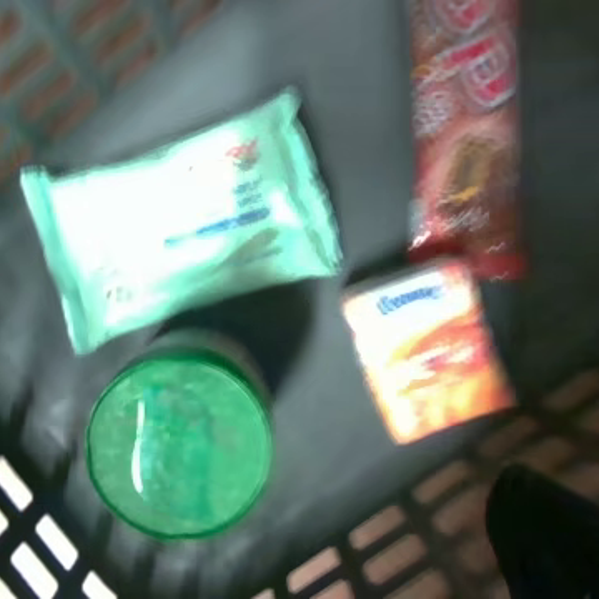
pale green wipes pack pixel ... 182,217
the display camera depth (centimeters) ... Not in view
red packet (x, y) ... 465,123
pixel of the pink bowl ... Not in this picture
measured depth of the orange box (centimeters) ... 23.4
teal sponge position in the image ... No teal sponge in this image
